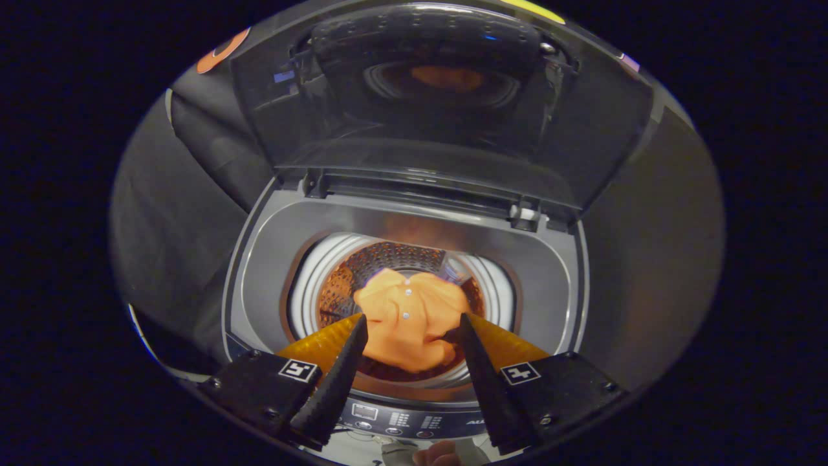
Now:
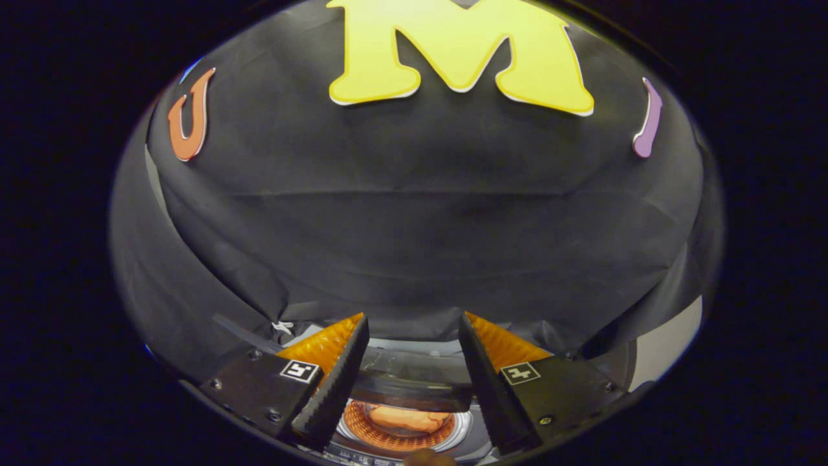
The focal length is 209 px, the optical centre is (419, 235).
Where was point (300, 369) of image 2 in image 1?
on the gripper
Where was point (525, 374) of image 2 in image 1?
on the gripper
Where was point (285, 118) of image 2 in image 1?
out of view
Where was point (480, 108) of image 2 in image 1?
out of view
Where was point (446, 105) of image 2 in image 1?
out of view
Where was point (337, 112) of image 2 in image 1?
out of view
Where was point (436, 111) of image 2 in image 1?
out of view
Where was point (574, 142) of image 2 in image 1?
out of view
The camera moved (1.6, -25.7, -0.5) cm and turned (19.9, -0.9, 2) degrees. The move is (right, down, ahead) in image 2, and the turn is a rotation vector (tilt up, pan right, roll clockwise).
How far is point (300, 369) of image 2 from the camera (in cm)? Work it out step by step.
Same point in image 1: it moves with the camera, so can't triangulate
Depth by eye ~ 6.2 cm
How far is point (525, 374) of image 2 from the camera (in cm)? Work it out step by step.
Same point in image 1: it moves with the camera, so can't triangulate
Depth by eye ~ 6.2 cm
